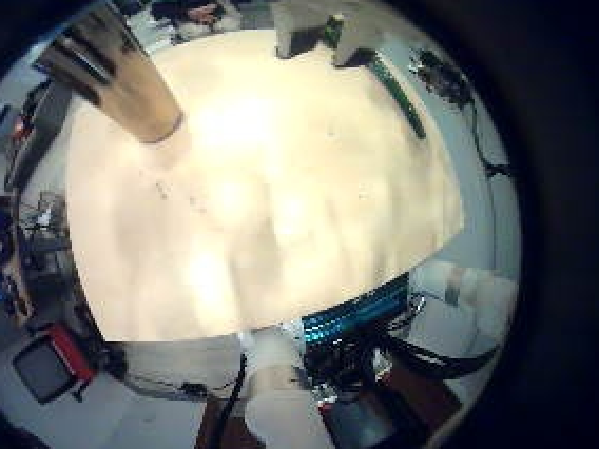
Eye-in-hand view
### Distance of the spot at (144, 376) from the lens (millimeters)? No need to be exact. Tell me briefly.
Roughly 501 millimetres.

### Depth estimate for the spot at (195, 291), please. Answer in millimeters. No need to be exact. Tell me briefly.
It's 205 millimetres away.

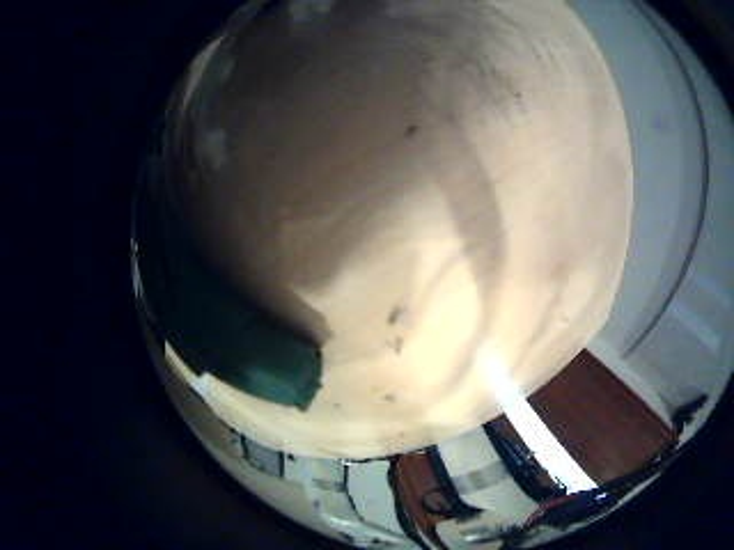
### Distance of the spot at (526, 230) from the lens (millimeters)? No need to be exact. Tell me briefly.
Roughly 67 millimetres.

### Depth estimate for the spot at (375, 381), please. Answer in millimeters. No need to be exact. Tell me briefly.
It's 69 millimetres away.

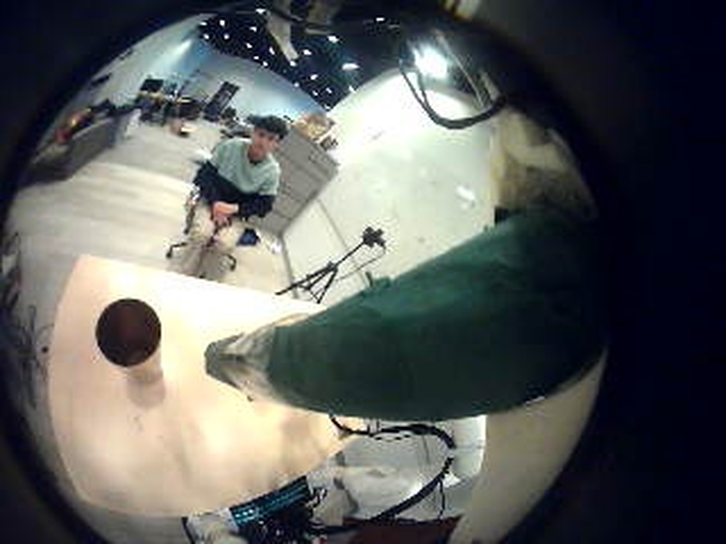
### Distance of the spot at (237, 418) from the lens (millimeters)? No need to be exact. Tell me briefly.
Roughly 430 millimetres.

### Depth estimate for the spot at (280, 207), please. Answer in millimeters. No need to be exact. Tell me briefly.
It's 2162 millimetres away.

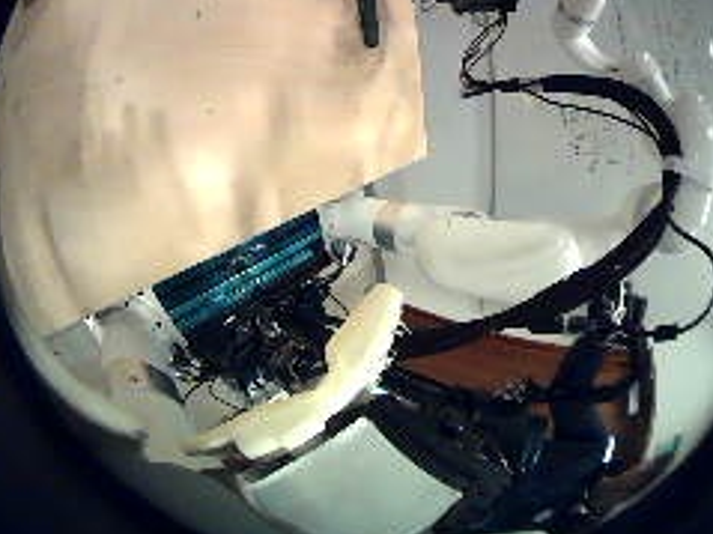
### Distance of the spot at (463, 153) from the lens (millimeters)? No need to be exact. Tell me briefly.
Roughly 981 millimetres.

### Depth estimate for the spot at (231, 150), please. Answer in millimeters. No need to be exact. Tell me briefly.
It's 247 millimetres away.

